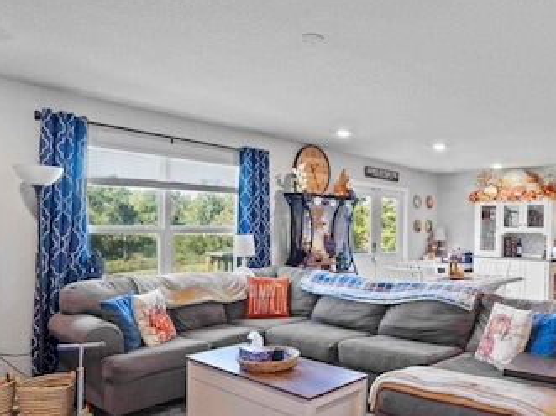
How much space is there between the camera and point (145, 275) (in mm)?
4398

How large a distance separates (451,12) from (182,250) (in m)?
3.49

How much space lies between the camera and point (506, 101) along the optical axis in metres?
3.70

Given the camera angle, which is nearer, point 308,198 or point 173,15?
point 173,15

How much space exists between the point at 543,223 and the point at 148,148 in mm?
5810

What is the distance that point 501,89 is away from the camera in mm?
3410

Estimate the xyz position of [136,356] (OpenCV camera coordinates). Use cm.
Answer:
(-89, 97, 340)

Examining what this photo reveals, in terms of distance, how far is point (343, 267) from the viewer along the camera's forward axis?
19.9ft

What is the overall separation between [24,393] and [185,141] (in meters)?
2.44

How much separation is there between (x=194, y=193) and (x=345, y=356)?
2.30m

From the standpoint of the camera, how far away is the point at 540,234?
23.5 ft

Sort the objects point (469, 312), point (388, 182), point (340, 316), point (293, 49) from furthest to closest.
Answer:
point (388, 182) → point (340, 316) → point (469, 312) → point (293, 49)

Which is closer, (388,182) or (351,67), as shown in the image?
(351,67)

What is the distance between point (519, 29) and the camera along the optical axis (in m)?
2.38

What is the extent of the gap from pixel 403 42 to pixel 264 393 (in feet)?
6.84

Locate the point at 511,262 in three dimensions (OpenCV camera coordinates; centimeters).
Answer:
(352, 82, 701)

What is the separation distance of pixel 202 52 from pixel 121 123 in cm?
168

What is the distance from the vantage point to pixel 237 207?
534cm

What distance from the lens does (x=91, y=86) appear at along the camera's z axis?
13.1 feet

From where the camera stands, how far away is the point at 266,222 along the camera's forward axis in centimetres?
544

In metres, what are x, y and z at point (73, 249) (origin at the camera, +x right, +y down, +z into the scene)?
(-1.53, 0.32, 4.11)

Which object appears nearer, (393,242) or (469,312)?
(469,312)

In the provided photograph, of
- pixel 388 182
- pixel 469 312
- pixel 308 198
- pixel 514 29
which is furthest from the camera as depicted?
pixel 388 182
